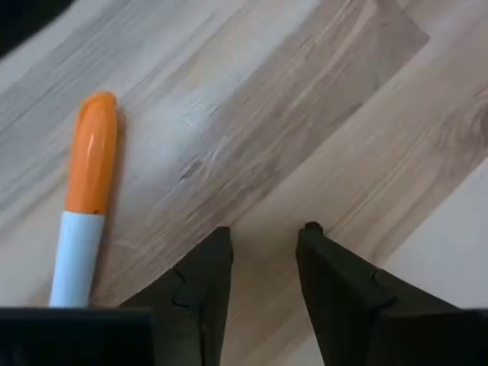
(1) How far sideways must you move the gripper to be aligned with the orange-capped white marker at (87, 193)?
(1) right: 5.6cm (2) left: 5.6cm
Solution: (2)
